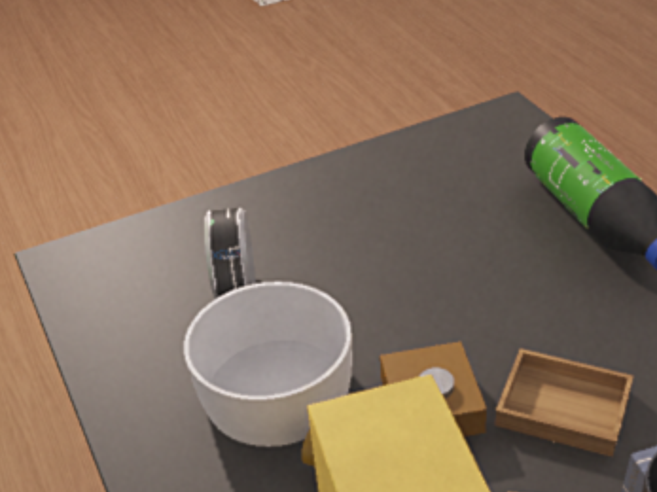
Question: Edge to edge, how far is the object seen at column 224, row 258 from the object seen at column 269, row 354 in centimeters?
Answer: 2.5

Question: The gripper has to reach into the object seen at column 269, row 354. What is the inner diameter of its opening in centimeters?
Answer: 12.6

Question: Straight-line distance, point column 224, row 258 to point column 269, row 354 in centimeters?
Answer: 9.2

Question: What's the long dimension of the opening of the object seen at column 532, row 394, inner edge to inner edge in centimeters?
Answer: 8.6

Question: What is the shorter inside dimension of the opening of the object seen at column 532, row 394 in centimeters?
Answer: 6.5

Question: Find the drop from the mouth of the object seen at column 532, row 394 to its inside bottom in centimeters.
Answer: 1.5

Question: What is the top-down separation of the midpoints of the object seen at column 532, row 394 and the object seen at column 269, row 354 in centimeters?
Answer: 23.7

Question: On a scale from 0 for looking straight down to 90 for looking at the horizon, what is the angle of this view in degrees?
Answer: 51

